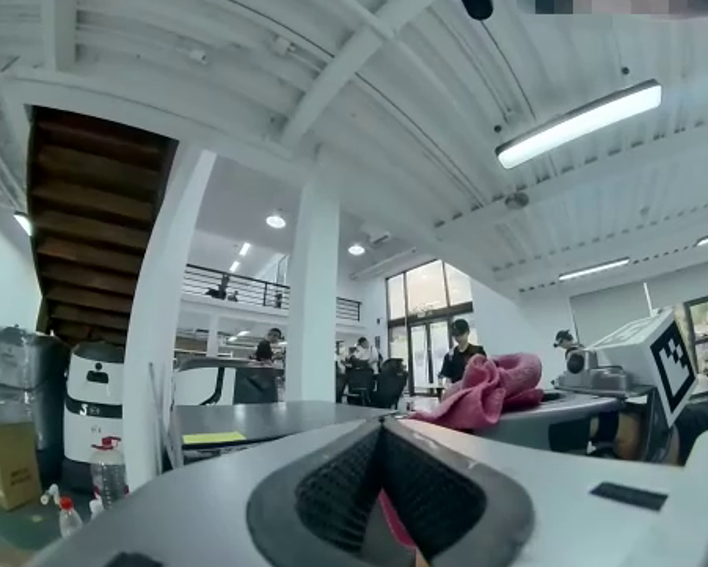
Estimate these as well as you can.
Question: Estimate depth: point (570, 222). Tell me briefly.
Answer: In this image, the depth of point (570, 222) is roughly 2.283 m.

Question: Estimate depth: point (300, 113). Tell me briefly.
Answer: In this image, the depth of point (300, 113) is roughly 1.317 m.

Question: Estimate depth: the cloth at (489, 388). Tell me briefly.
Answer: In this image, the depth of the cloth at (489, 388) is roughly 0.116 m.

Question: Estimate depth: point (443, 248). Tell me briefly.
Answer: In this image, the depth of point (443, 248) is roughly 2.743 m.

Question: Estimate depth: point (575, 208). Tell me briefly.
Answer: In this image, the depth of point (575, 208) is roughly 2.028 m.

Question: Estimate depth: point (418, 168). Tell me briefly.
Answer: In this image, the depth of point (418, 168) is roughly 1.942 m.

